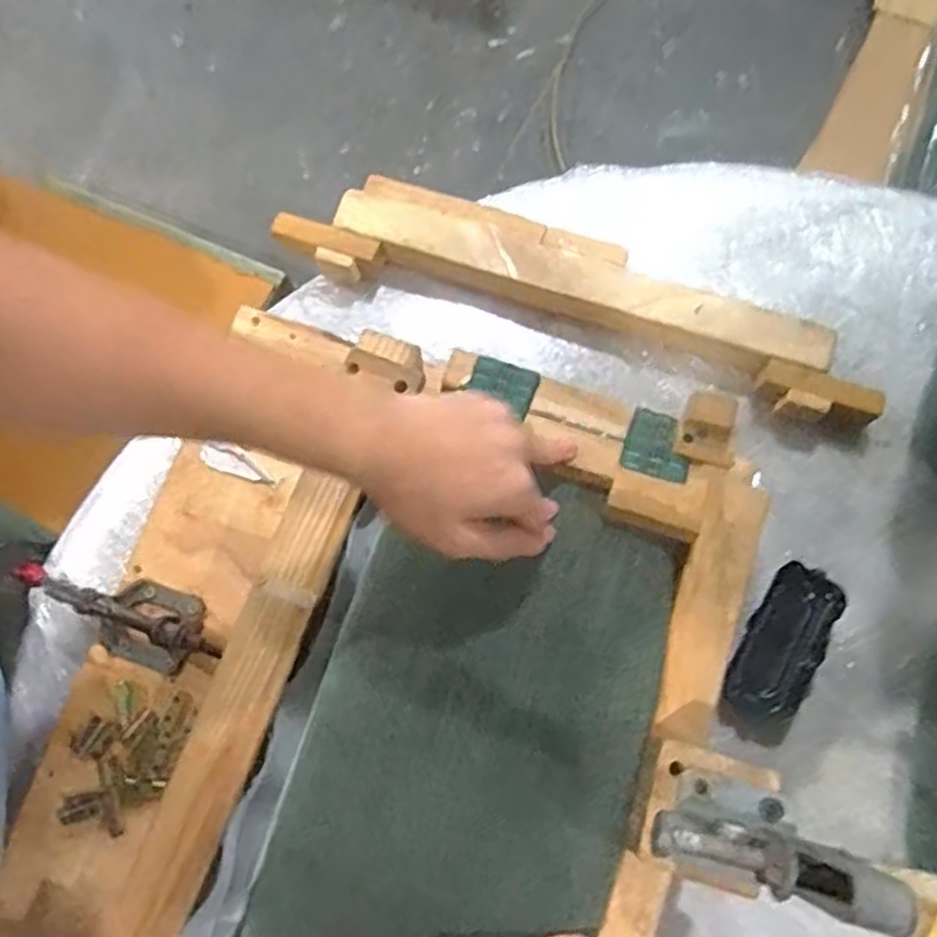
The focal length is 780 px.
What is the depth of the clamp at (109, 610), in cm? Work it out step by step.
Opposite edges: (13, 571), (221, 657)
Physical size ≈ 16.1 cm
Size in the image = sqrt((221 - 13)^2 + (657 - 571)^2) = 225 px
Depth = focal length * physical size / size in the image = 780 * 16.1 / 225 = 55.8 cm
